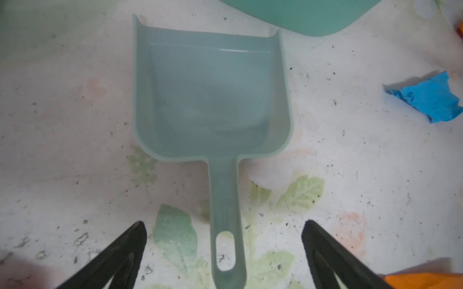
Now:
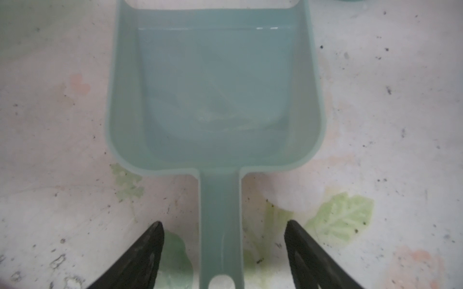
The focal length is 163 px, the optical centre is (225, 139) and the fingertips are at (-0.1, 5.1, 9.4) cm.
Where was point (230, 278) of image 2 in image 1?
[232, 235]
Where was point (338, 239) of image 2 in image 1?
[302, 208]
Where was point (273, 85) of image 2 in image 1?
[256, 96]
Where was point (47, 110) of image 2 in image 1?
[66, 109]
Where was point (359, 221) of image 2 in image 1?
[315, 194]
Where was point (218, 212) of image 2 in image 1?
[222, 187]
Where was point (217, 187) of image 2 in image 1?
[221, 170]
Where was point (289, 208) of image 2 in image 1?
[269, 187]
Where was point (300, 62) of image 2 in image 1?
[276, 79]
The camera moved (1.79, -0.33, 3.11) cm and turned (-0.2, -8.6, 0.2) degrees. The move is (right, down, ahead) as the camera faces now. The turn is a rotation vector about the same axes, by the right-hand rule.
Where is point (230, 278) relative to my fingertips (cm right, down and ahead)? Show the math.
Match in image 1: (232, 235)
Lens distortion: small
Without the rotation = (232, 235) rotated by (0.2, 8.6, -0.2) degrees = (257, 236)
Parallax in y = 236 - 278 = -42 px
Pixels from centre = 236 - 139 = 97 px
Depth = (focal length * move down - pixels from centre * move ahead) / parallax = (163 * (-0.33) - 97 * 3.11) / (-42) = (-53.79 - 301.67) / (-42) = -355.46 / (-42) = 8.5 cm
Right of the camera ≈ 0.2 cm
Down from the camera ≈ 6.8 cm
From the fingertips = (right, down, depth) - fingertips = (0.2, 6.8, 8.5) - (-0.1, 5.1, 9.4) = (0.3, 1.7, -0.9) cm
If I closed now, would that point be between the fingertips? maybe
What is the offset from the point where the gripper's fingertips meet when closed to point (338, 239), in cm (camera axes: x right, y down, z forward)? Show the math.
Match in image 1: (302, 208)
Lens distortion: small
Without the rotation = (302, 208) rotated by (0.2, 8.6, -0.2) degrees = (335, 213)
Parallax in y = 213 - 239 = -26 px
Pixels from centre = 213 - 139 = 74 px
Depth = (focal length * move down - pixels from centre * move ahead) / parallax = (163 * (-0.33) - 74 * 3.11) / (-26) = (-53.79 - 230.14) / (-26) = -283.93 / (-26) = 10.9 cm
Right of the camera ≈ 7.6 cm
Down from the camera ≈ 6.3 cm
From the fingertips = (right, down, depth) - fingertips = (7.6, 6.3, 10.9) - (-0.1, 5.1, 9.4) = (7.7, 1.2, 1.5) cm
If I closed now, would that point be between the fingertips? no
